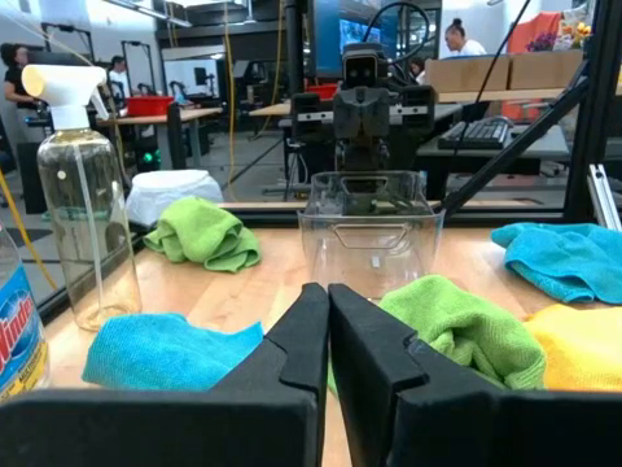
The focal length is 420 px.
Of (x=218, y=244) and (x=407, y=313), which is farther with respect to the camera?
(x=218, y=244)

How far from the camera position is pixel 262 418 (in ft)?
0.113

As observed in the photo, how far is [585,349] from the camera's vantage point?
33.6cm

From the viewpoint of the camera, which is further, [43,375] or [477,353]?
[43,375]

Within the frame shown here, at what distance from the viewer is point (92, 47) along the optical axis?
5.462 meters

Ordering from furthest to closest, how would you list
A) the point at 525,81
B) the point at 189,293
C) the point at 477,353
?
the point at 525,81
the point at 189,293
the point at 477,353

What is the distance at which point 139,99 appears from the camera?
202.75 inches

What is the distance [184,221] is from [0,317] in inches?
13.50

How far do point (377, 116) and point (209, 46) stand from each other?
596.1 cm

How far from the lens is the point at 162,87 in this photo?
5.819 m

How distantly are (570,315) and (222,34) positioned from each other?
6.193 meters

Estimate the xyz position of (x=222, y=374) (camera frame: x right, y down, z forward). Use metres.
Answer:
(-0.066, 0.104, 0.306)

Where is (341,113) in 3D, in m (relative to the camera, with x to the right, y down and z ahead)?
(0.038, -0.152, 0.538)

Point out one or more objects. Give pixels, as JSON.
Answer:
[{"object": "clear tub", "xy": [375, 234]}]

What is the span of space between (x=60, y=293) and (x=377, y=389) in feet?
1.778

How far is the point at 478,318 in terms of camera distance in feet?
0.962

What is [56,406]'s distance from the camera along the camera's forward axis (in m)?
0.034

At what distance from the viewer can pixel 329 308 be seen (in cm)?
9.5
